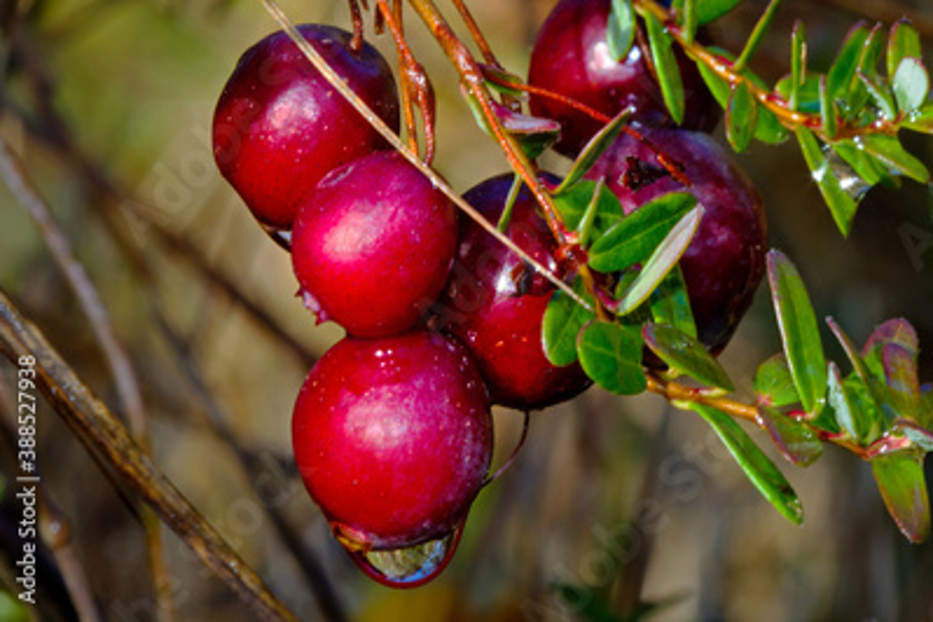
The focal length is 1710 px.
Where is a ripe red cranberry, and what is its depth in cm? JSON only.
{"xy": [394, 447], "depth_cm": 11.6}
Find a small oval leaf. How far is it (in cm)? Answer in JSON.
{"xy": [754, 464], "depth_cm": 11.5}
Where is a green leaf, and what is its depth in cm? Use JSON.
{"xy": [798, 330], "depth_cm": 11.8}
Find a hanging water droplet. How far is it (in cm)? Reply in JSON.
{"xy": [410, 562], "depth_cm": 12.6}
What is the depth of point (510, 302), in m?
0.120
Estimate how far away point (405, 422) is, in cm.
11.6
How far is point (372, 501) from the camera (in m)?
0.117
